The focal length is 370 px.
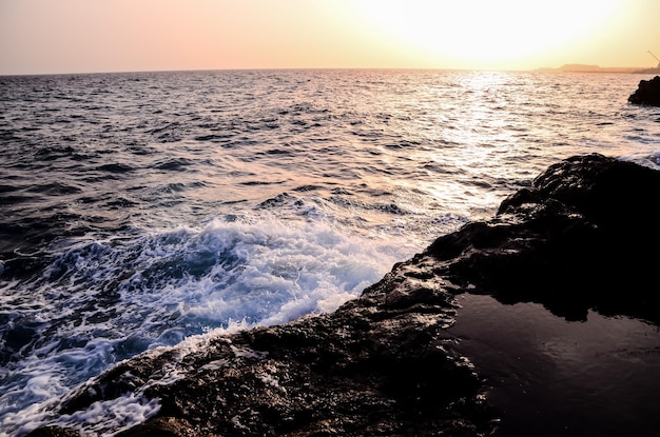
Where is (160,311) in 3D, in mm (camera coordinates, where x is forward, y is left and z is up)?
(6691, 3066, -1681)

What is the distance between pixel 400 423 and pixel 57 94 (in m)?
65.4

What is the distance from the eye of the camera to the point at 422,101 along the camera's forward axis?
43125mm

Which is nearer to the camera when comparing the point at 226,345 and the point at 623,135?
the point at 226,345

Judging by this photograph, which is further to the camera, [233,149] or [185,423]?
[233,149]

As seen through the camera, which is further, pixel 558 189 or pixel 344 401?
pixel 558 189

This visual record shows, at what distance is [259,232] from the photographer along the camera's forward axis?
9.32 m

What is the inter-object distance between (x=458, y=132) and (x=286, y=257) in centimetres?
2040

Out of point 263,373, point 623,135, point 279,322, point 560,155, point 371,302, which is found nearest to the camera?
point 263,373

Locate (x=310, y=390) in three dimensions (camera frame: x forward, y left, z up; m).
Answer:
(3.53, 0.19, -1.64)

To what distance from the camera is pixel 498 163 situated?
655 inches

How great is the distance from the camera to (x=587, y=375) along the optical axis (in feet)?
11.0

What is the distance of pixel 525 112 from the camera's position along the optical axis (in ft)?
109

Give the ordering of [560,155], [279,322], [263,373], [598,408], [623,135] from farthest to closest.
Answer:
[623,135], [560,155], [279,322], [263,373], [598,408]

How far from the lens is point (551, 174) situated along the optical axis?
26.5 ft

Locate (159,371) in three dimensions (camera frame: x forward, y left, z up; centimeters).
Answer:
(394, 182, -163)

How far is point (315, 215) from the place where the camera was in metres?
10.5

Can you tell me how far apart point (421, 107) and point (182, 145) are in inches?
1013

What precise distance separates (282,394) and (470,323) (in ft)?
7.24

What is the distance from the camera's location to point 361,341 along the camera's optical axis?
4180mm

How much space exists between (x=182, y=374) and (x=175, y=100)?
43213mm

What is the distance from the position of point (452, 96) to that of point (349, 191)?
4373 centimetres

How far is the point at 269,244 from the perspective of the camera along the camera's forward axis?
8.84 meters
